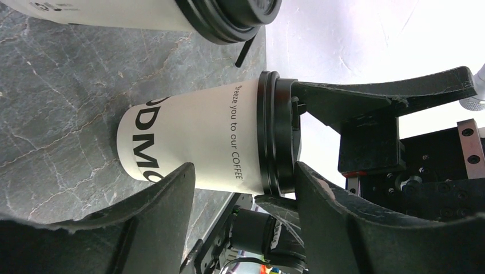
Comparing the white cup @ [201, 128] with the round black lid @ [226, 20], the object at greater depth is the white cup.
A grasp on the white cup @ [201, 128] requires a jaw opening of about 0.069 metres.
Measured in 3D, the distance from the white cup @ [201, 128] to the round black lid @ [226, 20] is 0.078 metres.
